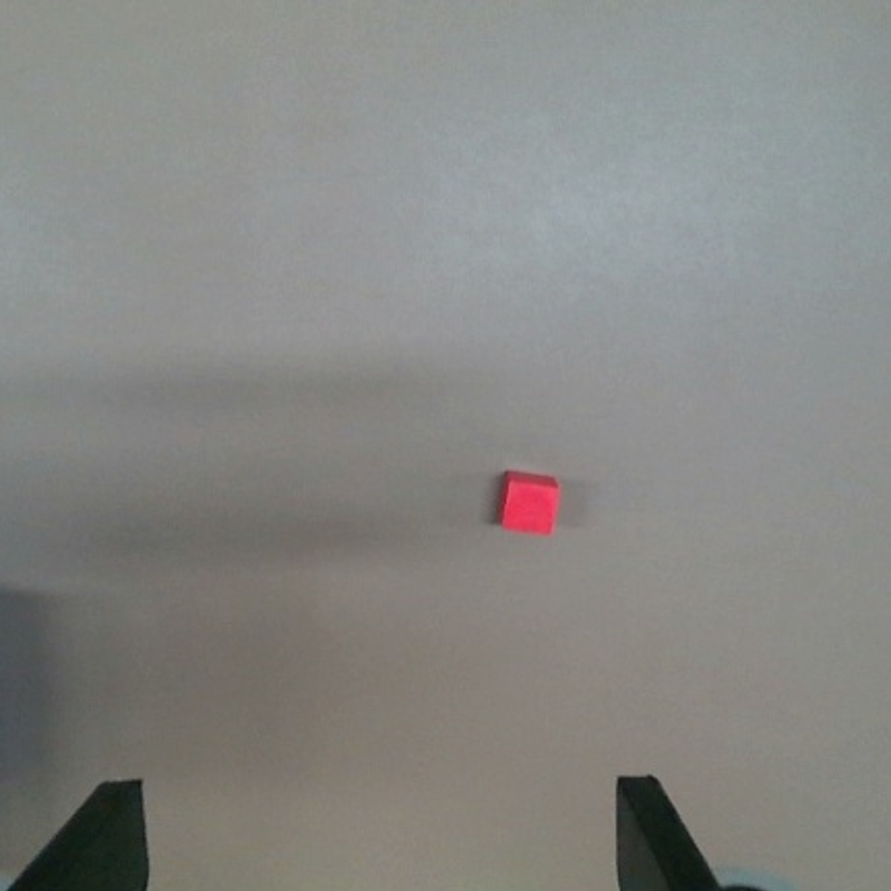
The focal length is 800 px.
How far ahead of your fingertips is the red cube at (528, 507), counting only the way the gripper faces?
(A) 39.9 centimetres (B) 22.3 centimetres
A
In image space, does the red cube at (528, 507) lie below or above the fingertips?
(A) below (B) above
B
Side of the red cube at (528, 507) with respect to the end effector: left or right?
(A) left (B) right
B
